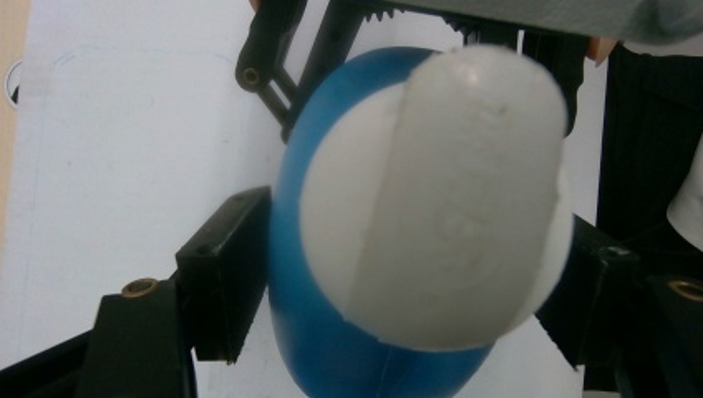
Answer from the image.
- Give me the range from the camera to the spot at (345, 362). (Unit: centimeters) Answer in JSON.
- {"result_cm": 7.4}
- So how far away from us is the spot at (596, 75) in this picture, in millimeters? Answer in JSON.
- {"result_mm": 299}
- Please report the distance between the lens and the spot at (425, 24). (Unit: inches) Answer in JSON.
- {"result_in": 12.0}
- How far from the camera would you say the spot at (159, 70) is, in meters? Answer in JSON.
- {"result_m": 0.314}
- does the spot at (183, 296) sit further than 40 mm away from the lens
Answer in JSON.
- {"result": true}
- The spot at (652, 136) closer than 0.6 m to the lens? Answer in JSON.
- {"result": true}
